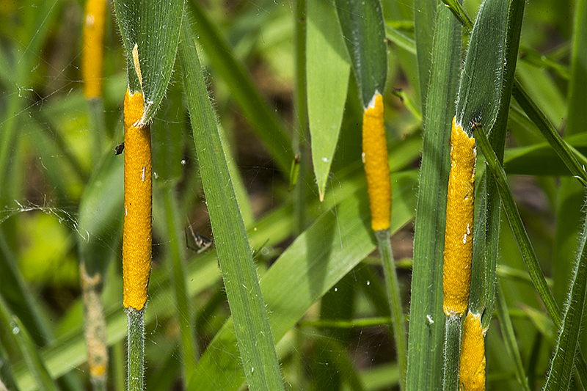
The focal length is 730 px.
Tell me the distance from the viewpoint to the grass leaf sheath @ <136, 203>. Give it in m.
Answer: 0.101 meters.
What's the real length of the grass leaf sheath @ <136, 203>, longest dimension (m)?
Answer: 0.030 meters.
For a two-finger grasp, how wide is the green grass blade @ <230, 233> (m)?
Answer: 0.004 meters.
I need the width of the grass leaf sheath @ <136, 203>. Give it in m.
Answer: 0.004 meters.
